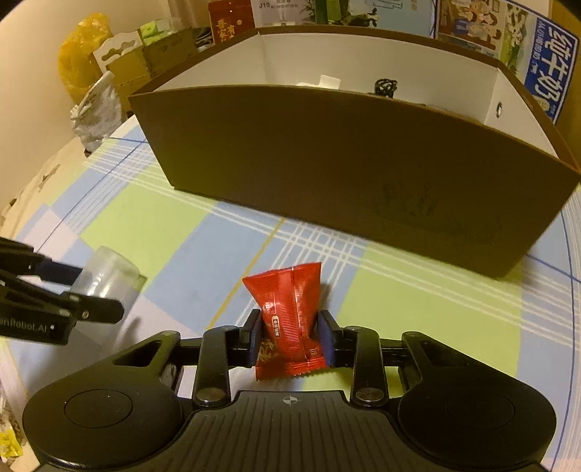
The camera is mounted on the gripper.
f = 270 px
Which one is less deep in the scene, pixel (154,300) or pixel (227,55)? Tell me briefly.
pixel (154,300)
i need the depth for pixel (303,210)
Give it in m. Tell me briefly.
About 0.216 m.
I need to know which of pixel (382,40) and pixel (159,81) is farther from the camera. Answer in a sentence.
Pixel (382,40) is further away.
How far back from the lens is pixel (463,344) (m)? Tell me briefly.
Close to 0.153 m.
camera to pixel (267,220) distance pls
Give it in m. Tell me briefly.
Around 0.235 m.
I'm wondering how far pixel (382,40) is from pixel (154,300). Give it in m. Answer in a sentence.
It's about 0.382 m.
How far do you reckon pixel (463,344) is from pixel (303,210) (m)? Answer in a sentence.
It's about 0.160 m.
